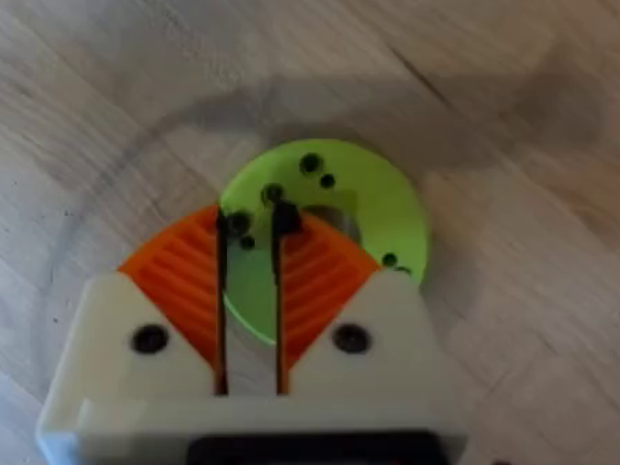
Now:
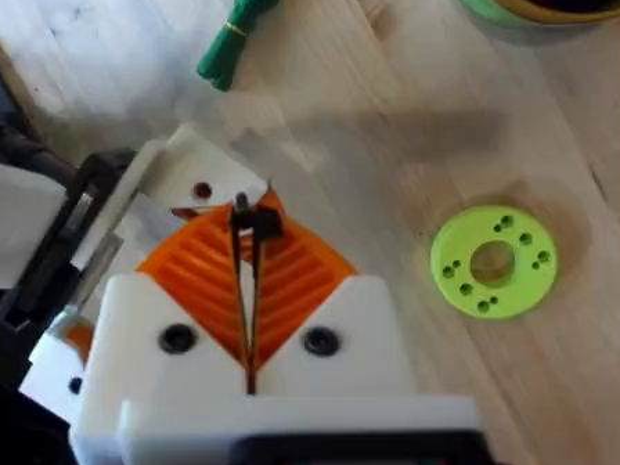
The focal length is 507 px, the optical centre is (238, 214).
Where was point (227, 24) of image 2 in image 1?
out of view
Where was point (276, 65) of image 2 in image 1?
out of view
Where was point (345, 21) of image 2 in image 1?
out of view
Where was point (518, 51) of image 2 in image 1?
out of view
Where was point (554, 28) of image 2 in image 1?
out of view
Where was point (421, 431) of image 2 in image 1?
on the gripper
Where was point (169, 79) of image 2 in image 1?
out of view
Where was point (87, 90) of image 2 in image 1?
out of view
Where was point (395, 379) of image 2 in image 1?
on the gripper
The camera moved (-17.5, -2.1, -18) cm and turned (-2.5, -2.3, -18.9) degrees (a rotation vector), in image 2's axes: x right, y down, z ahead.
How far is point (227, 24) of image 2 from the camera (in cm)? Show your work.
Match in image 1: out of view, so can't triangulate
Depth ~ 39.2 cm
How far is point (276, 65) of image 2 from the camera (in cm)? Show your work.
Match in image 1: out of view, so can't triangulate
Depth ~ 41.5 cm
